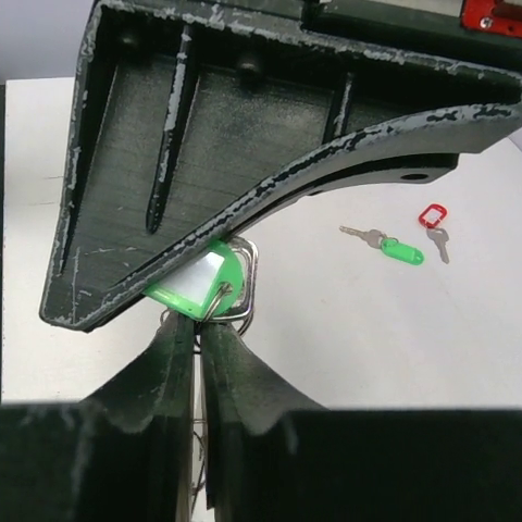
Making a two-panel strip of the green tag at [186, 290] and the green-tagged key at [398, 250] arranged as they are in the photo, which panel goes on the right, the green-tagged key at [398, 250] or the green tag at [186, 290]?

the green-tagged key

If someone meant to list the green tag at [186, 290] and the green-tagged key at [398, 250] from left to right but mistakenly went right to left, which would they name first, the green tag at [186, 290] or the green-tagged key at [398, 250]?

the green-tagged key

